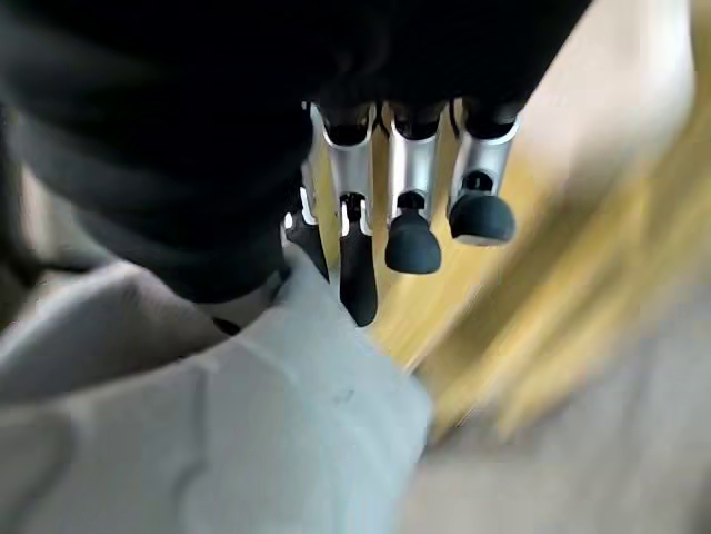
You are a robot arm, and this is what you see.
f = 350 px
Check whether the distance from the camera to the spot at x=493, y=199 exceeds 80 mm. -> yep
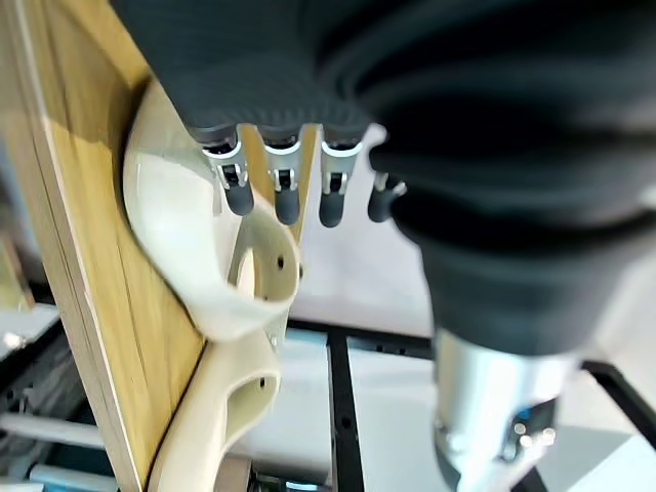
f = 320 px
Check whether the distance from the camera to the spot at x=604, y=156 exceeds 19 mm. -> yep
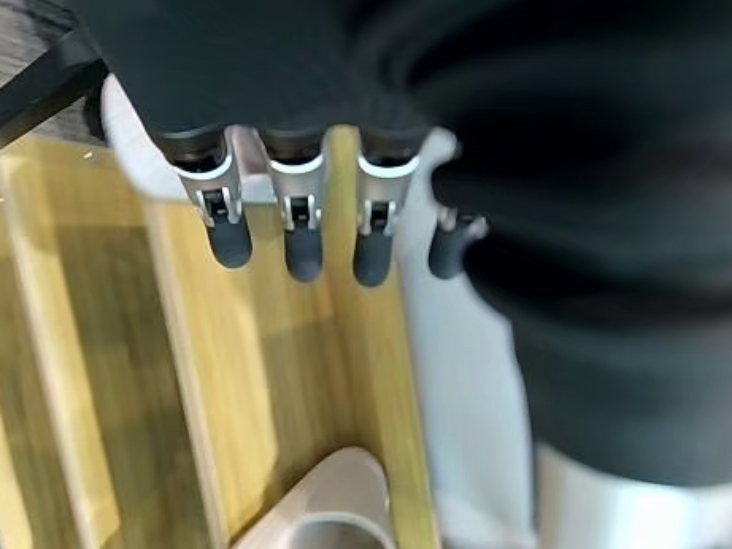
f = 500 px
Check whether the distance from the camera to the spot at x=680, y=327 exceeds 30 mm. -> yep
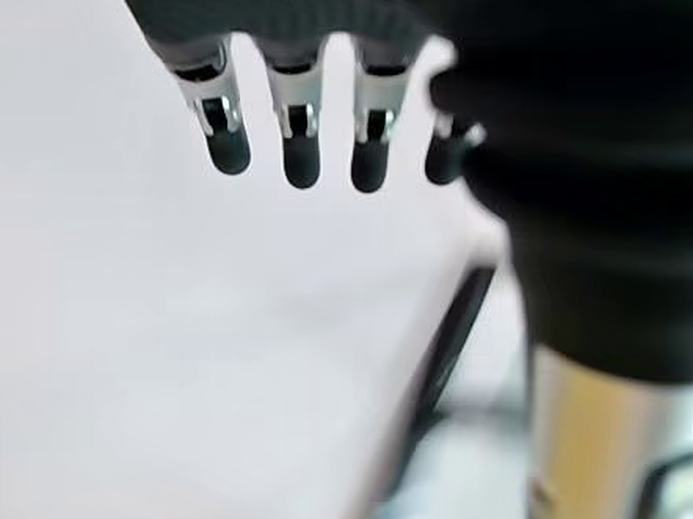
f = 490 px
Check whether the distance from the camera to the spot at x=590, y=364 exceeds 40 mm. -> yep
